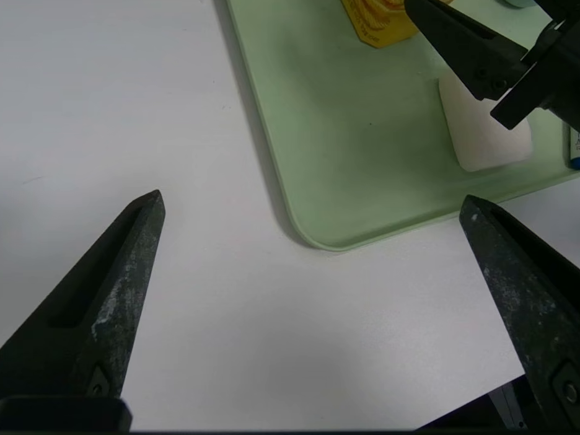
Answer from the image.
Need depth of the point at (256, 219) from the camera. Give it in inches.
It's roughly 10.8 inches from the lens.

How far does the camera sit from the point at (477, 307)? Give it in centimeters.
Roughly 32.1 centimeters.

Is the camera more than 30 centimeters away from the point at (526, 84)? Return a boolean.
false

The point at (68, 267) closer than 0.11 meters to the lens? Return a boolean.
false

